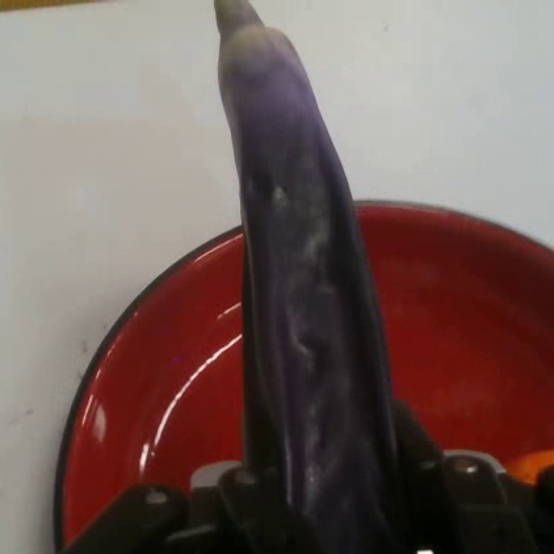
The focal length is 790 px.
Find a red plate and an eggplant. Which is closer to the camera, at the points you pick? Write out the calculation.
Red plate: pixel (491, 318), depth: about 34.9 cm
Eggplant: pixel (319, 427), depth: about 15.7 cm
Depths: 15.7 < 34.9
Closer: eggplant
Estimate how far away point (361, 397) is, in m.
0.159
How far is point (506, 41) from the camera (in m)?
0.435
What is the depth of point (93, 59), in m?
0.437
